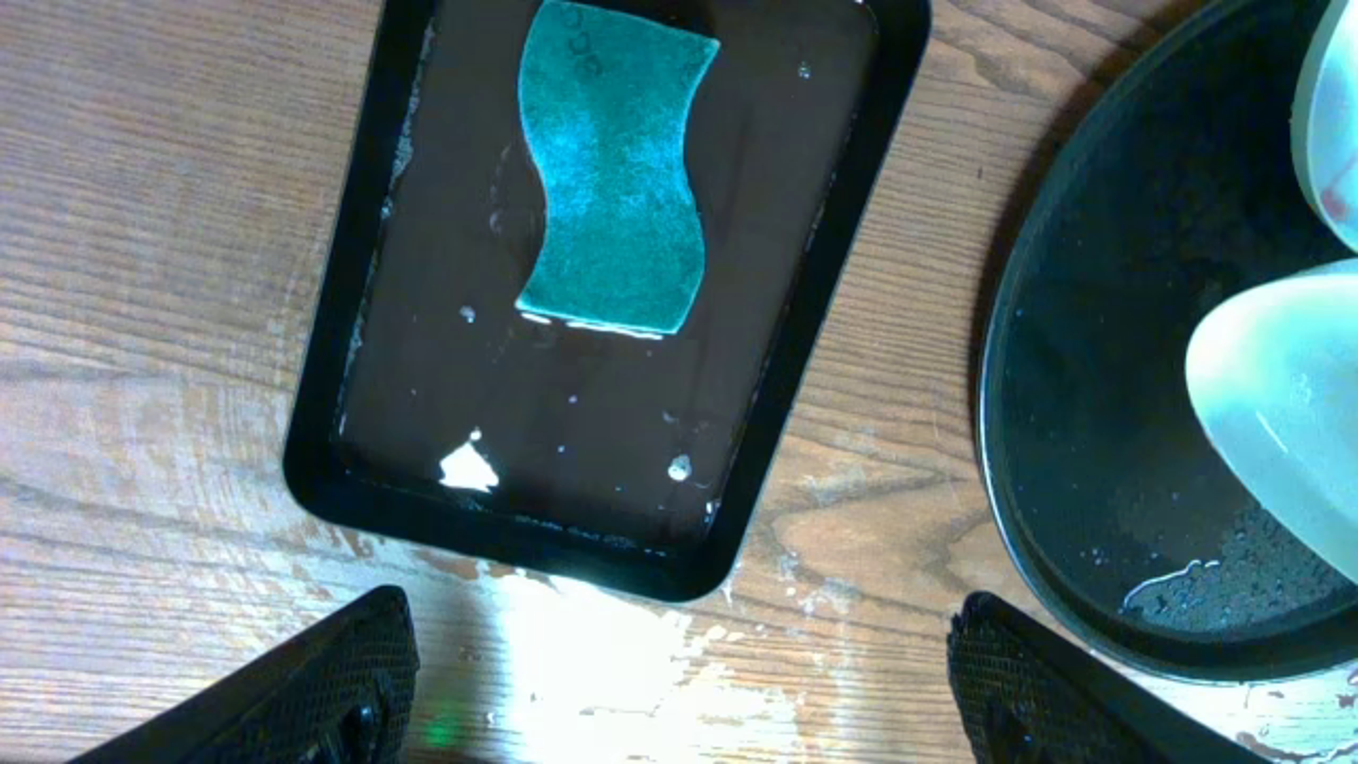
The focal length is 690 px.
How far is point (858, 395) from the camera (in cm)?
32.7
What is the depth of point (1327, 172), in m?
0.30
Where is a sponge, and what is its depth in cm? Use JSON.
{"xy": [618, 170], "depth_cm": 27.1}
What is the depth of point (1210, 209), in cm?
31.8
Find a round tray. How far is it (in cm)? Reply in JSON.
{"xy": [1104, 383], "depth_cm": 33.3}
